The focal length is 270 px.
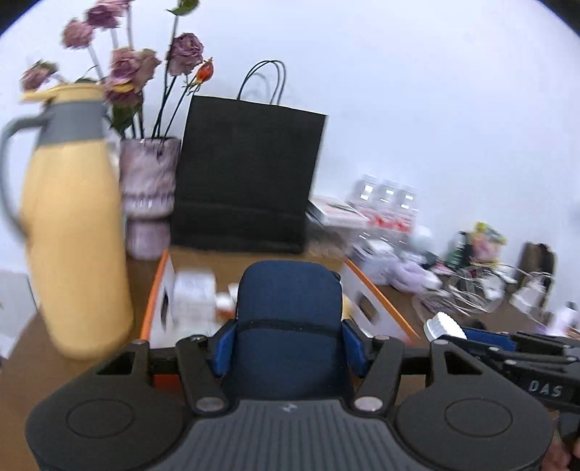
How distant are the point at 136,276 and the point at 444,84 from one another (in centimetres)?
84.8

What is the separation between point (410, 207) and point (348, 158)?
205 mm

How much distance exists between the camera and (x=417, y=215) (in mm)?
684

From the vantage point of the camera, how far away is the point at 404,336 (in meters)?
0.329

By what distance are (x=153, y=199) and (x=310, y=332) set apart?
429 mm

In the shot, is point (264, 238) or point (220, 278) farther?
point (264, 238)

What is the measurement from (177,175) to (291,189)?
209 mm

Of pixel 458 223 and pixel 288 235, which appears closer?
pixel 288 235

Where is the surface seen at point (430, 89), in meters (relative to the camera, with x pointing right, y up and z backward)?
(0.354, 0.437, -0.521)

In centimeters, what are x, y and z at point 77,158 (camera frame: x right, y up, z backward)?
(-20.9, 9.9, -18.8)

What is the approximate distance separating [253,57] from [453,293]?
2.370ft

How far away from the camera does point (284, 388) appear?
107mm

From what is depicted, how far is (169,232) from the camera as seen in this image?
0.500 metres

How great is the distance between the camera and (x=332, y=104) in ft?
1.695

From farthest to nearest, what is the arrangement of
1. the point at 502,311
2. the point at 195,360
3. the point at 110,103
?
the point at 502,311
the point at 110,103
the point at 195,360

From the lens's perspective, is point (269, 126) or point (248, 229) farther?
point (248, 229)

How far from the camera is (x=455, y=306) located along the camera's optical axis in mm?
549

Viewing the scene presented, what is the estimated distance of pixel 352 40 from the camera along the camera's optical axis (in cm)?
44.4

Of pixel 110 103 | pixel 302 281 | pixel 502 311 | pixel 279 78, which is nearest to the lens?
pixel 302 281

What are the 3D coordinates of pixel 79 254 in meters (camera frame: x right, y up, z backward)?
(-0.218, 0.005, -0.214)

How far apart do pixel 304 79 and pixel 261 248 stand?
1.224 ft

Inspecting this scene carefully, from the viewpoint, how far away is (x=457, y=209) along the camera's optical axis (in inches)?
27.62

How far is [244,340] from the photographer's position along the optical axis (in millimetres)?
123
